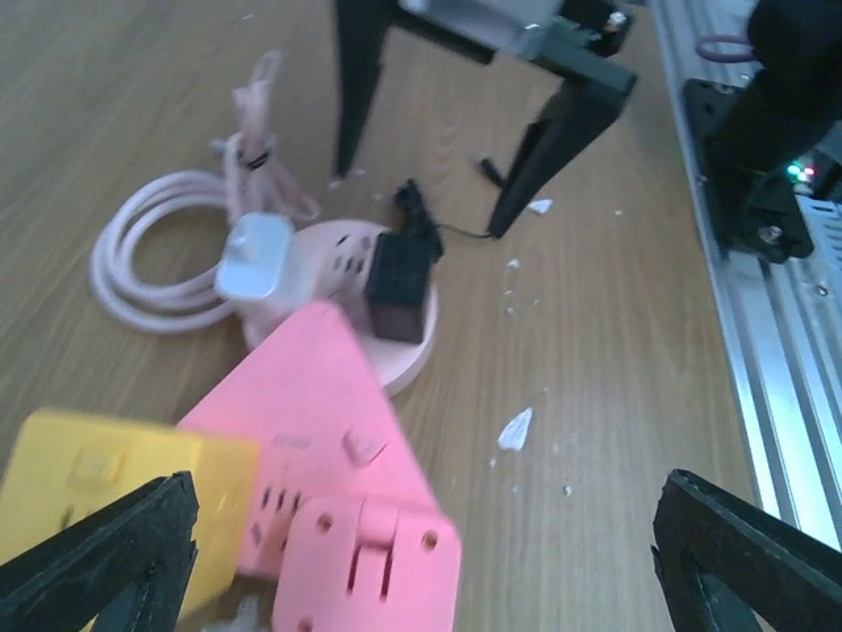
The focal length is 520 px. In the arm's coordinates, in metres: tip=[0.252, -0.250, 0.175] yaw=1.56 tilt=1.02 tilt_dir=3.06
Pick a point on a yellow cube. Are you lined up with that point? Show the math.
Yellow cube: at (74, 464)
Where the gripper would land if it went straight down: (392, 576)
Offset right in the image: about -0.096 m
Offset up in the image: about 0.024 m
Image right, in the arm's axes = (cos(yaw), sin(yaw)) = (cos(1.56), sin(1.56)) = (0.011, 1.000)
Image up, in the arm's axes = (-sin(yaw), cos(yaw)) = (-1.000, 0.011)
Move = offset right * image right + offset up * image up = -0.096 * (0.011, 1.000) + 0.024 * (-1.000, 0.011) = (-0.025, -0.096) m
New position = tip + move = (0.252, -0.250) + (-0.025, -0.096) = (0.227, -0.346) m
Length of the move = sqrt((-0.025)^2 + (-0.096)^2) = 0.099 m
Lined up (within 0.02 m)? 0.099 >= 0.02, so no
